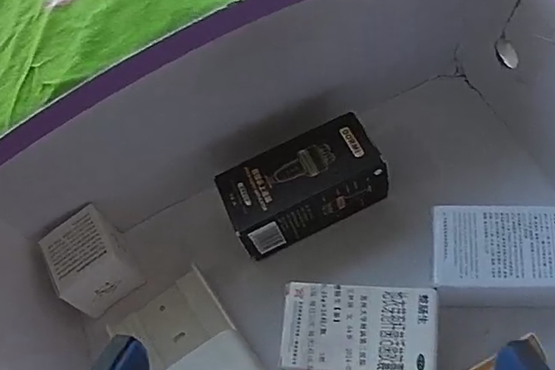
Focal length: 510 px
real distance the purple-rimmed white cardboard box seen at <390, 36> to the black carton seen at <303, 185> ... 9.6 cm.
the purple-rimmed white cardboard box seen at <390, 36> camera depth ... 26.8 cm.
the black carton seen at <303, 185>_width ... 5.0 cm.
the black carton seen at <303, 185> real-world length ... 8.1 cm.
